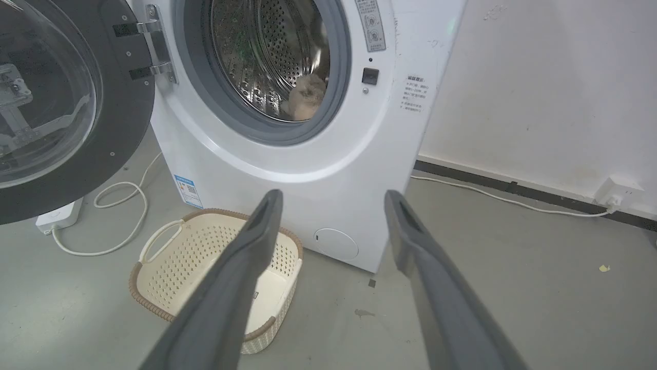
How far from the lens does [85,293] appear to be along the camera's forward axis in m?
0.57

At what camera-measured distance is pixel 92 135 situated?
0.43m

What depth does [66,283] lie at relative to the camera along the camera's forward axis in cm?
58.3

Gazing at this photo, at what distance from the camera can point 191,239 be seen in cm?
58.7

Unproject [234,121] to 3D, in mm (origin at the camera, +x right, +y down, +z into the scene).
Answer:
(-195, -132, 524)

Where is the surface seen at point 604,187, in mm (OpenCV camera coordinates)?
(931, 12, 796)

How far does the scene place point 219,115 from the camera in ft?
1.73

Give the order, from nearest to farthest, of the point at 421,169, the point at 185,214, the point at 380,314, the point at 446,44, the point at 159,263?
the point at 446,44, the point at 159,263, the point at 380,314, the point at 185,214, the point at 421,169

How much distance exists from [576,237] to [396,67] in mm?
906

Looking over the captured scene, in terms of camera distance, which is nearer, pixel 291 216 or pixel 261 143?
pixel 261 143

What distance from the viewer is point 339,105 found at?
0.42 m

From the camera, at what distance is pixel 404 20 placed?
299 mm

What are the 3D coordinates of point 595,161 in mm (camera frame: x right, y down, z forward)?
(864, -72, 768)

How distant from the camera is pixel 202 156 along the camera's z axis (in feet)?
1.96

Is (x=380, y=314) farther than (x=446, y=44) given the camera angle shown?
Yes

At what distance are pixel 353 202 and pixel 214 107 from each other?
35.0 cm

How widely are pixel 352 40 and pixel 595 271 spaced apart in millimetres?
928

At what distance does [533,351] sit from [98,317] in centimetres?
96.5

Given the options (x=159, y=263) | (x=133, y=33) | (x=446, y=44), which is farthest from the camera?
(x=159, y=263)

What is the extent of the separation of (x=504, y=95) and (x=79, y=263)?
4.240ft

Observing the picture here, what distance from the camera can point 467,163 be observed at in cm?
92.2

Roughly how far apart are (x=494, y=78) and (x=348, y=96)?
1.987 ft

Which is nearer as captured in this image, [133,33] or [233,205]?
[133,33]
